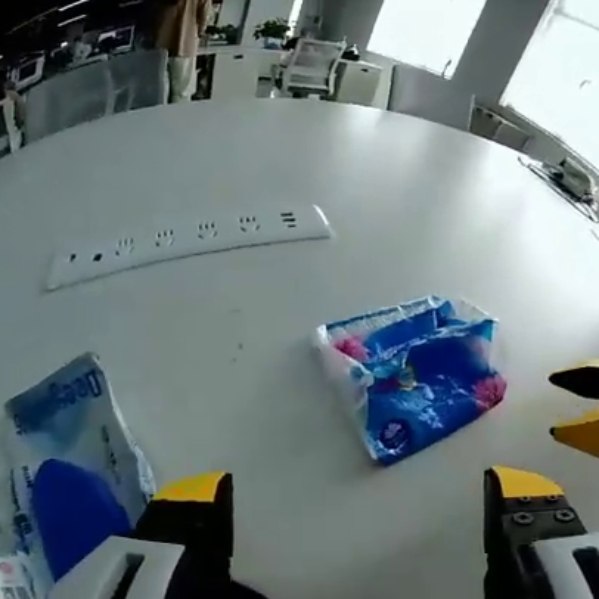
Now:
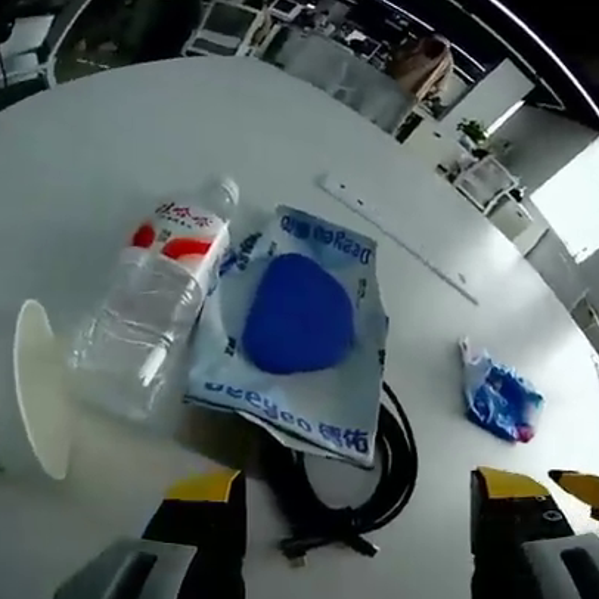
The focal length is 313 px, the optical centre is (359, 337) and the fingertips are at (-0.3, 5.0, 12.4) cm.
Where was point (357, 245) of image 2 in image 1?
[78, 380]
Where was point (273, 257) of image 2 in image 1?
[33, 484]
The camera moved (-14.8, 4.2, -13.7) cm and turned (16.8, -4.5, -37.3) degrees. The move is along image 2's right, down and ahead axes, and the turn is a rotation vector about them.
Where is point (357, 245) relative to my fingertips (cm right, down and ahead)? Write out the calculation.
In image 1: (78, 380)
Lens distortion: too large to triangulate
Depth ≈ 27.8 cm
Right of the camera ≈ -0.1 cm
Down from the camera ≈ -8.4 cm
From the fingertips = (right, down, depth) - fingertips = (-0.1, -8.4, 27.8) - (-0.3, 5.0, 12.4) = (0.2, -13.4, 15.4) cm
Would closing now pinch that exact spot? no
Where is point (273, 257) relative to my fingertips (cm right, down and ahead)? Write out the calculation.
In image 1: (33, 484)
Lens distortion: too large to triangulate
Depth ≈ 23.3 cm
Right of the camera ≈ -6.7 cm
Down from the camera ≈ -6.3 cm
From the fingertips = (right, down, depth) - fingertips = (-6.7, -6.3, 23.3) - (-0.3, 5.0, 12.4) = (-6.4, -11.3, 10.9) cm
Would closing now pinch that exact spot? no
